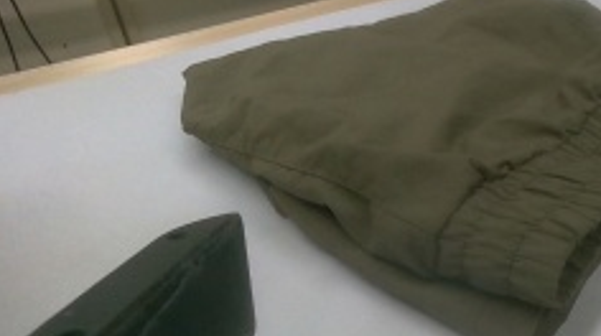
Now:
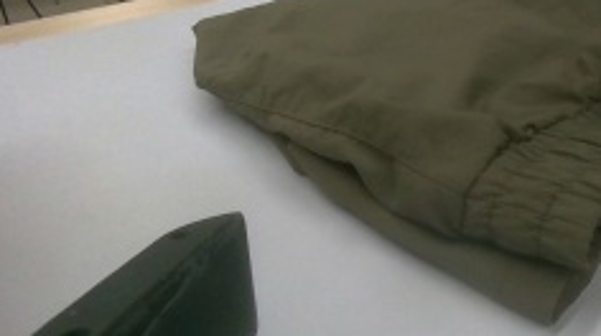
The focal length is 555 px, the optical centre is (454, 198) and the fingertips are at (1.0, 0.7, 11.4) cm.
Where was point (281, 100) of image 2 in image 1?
[262, 145]
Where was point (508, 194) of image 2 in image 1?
[479, 234]
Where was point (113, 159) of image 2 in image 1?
[102, 206]
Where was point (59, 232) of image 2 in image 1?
[46, 282]
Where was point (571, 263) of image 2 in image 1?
[542, 302]
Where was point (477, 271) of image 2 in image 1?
[452, 310]
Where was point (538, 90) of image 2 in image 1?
[518, 125]
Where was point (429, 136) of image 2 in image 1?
[402, 178]
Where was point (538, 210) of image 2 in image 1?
[508, 249]
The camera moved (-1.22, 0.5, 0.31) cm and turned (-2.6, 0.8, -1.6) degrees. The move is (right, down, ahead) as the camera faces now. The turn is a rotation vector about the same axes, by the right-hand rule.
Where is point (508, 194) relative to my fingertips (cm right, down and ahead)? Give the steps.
Match in image 1: (479, 234)
Lens distortion: small
Corrected for the turn = (479, 234) rotated by (2.6, -0.8, 1.6) degrees = (471, 209)
Parallax in x = 471 − 508 = -37 px
Pixels from centre = 471 − 454 = 17 px
Depth = (focal length × move right − pixels from centre × move ahead) / parallax = (555 × (-1.22) − 17 × 0.31) / (-37) = (-677.1 − 5.27) / (-37) = -682.37 / (-37) = 18.4 cm
Right of the camera = (x − centre x) × depth / focal length = (508 − 454) × 18.4 / 555 = 1.8 cm
Down from the camera = (y − centre y) × depth / focal length = (194 − 198) × 18.4 / 555 = -0.1 cm
Offset = (right, down, depth) − fingertips = (1.8, -0.1, 18.4) − (1.0, 0.7, 11.4) = (0.8, -0.8, 7.0) cm
Between the fingers? no
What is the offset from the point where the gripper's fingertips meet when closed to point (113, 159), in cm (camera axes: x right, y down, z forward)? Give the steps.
Match in image 1: (102, 206)
Lens distortion: small
Corrected for the turn = (102, 206) rotated by (2.6, -0.8, 1.6) degrees = (91, 171)
Parallax in x = 91 − 113 = -22 px
Pixels from centre = 91 − 454 = -363 px
Depth = (focal length × move right − pixels from centre × move ahead) / parallax = (555 × (-1.22) − (-363) × 0.31) / (-22) = (-677.1 − (-112.53)) / (-22) = -564.57 / (-22) = 25.7 cm
Right of the camera ≈ -16.0 cm
Down from the camera ≈ -1.9 cm
Offset = (right, down, depth) − fingertips = (-16.0, -1.9, 25.7) − (1.0, 0.7, 11.4) = (-17.0, -2.6, 14.3) cm
Between the fingers? no
